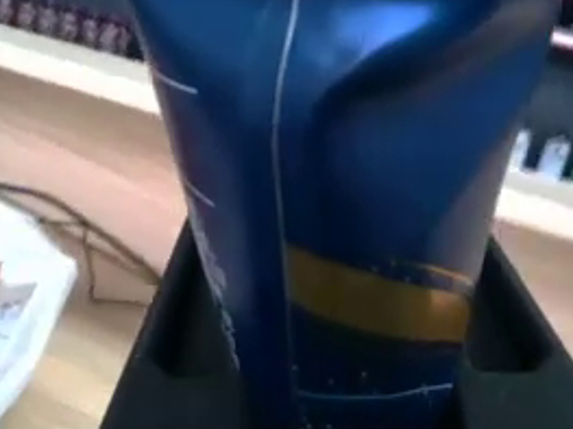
How much distance separates the camera from the tube located at [332, 81]? 0.050 meters
How far from the camera would you say pixel [443, 310] is? 0.066 meters
Please tell me the depth of pixel [297, 299] as seen from the camera. 0.063 meters
